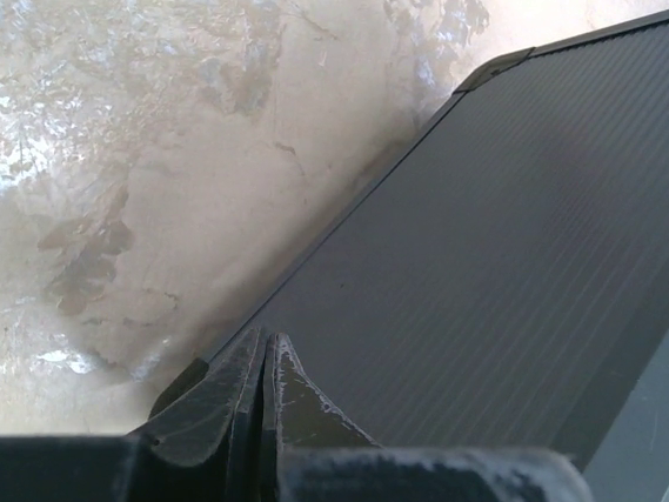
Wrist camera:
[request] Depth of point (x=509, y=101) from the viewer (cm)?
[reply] 34.4 cm
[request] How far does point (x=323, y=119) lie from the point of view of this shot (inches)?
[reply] 13.6 in
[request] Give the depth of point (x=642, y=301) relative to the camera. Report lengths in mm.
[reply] 180 mm
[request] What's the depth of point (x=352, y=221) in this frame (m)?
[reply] 0.341 m
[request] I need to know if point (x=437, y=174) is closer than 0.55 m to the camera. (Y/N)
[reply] Y
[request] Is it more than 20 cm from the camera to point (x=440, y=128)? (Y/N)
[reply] Y
